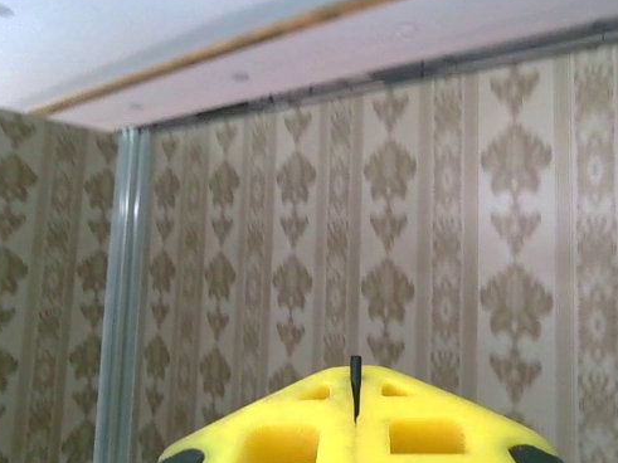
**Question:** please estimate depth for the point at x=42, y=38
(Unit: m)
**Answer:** Depth: 3.11 metres.

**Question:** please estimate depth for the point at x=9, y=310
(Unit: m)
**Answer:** Depth: 0.74 metres.

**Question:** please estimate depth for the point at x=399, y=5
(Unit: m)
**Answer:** Depth: 2.38 metres.

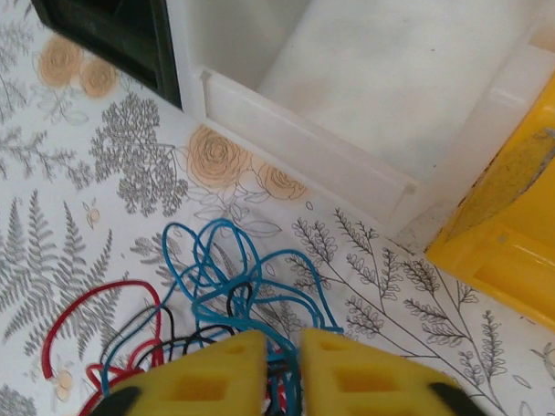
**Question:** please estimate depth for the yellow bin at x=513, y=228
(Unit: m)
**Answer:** Depth: 0.10 metres.

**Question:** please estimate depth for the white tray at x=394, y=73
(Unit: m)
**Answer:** Depth: 0.16 metres.

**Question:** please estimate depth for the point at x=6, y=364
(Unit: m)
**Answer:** Depth: 0.23 metres.

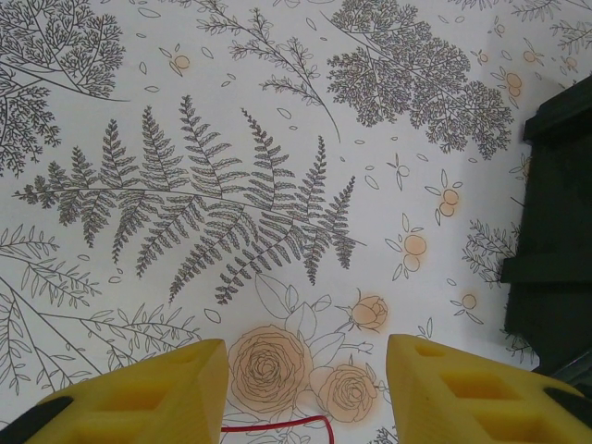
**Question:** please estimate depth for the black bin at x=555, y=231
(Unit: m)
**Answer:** Depth: 0.19 metres.

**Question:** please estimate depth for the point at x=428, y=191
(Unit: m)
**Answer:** Depth: 0.20 metres.

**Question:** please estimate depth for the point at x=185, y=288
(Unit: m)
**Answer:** Depth: 0.17 metres.

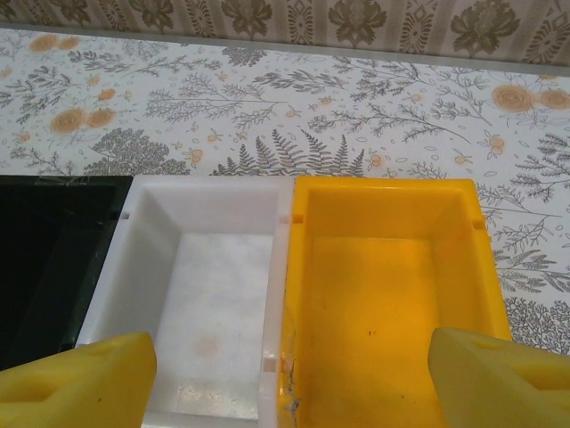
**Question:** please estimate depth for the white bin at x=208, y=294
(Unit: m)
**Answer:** Depth: 0.29 metres.

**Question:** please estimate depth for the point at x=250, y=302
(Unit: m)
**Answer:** Depth: 0.28 metres.

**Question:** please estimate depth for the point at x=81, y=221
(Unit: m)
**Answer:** Depth: 0.31 metres.

